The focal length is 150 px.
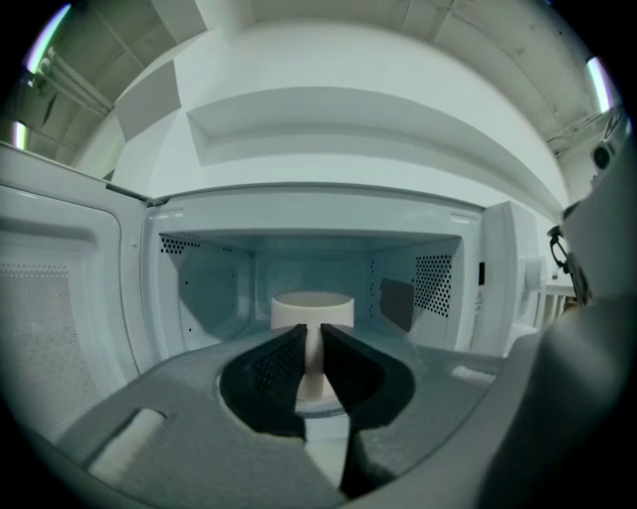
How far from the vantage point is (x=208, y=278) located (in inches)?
8.20

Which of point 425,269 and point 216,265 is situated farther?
point 216,265

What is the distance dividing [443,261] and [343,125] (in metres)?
0.616

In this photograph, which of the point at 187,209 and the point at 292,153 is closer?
the point at 187,209

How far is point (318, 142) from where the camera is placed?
47.3 cm

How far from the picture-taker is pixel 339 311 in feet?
0.393

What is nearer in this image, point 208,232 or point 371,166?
point 208,232

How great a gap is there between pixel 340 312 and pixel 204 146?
0.756 metres

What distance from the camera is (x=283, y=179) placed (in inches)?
18.25

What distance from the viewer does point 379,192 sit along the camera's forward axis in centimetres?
10.5

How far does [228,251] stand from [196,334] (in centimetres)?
15.4

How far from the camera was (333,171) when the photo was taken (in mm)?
467

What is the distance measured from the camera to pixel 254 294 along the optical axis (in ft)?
1.159

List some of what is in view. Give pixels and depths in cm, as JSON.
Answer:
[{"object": "pale cup", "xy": [311, 311], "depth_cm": 11.9}]

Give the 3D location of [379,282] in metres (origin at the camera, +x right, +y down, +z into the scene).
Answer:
(0.127, 0.061, 0.290)

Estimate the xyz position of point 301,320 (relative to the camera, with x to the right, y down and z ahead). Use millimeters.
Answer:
(-13, 56, 117)

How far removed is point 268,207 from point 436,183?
0.671 m

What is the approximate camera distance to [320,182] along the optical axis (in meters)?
0.102
